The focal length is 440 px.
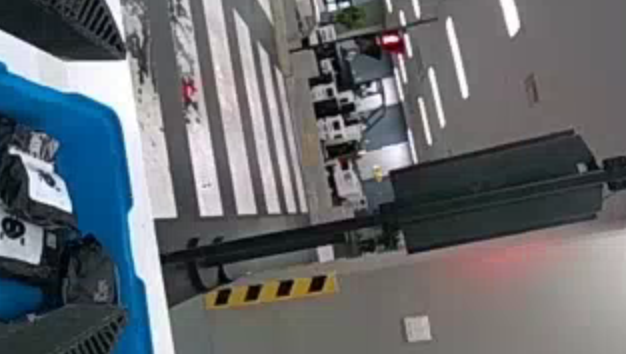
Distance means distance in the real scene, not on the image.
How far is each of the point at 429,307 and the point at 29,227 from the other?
2.229 meters

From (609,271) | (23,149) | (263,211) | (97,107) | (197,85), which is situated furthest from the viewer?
(263,211)

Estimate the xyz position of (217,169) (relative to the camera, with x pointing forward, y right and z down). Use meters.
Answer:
(3.182, -0.717, -0.060)

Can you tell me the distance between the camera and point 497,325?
2.271m

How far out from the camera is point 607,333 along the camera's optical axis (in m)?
2.190

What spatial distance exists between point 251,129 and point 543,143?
119.79 inches

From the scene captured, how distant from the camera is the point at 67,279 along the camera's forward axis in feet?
1.334

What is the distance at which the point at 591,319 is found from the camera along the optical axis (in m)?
2.205

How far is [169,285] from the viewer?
7.106 feet

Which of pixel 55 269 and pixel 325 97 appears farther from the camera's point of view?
pixel 325 97

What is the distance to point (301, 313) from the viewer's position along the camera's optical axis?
2.434 meters

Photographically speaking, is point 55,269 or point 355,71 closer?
point 55,269

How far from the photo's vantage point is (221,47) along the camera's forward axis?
3834 millimetres

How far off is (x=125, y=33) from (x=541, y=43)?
3.487 metres

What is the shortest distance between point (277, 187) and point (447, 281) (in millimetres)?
2912

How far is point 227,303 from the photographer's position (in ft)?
8.232

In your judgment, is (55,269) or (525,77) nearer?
(55,269)

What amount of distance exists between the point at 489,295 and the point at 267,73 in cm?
421.4

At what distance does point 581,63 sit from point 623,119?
0.612 metres

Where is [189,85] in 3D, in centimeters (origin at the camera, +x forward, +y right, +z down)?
(292.7, -85.4, -63.1)

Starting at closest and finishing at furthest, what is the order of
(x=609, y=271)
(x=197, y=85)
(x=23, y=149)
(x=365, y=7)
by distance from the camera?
1. (x=23, y=149)
2. (x=609, y=271)
3. (x=197, y=85)
4. (x=365, y=7)

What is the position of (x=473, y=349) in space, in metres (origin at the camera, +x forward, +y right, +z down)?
(2.280, 0.818, 0.888)

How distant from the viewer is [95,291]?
43.2 cm
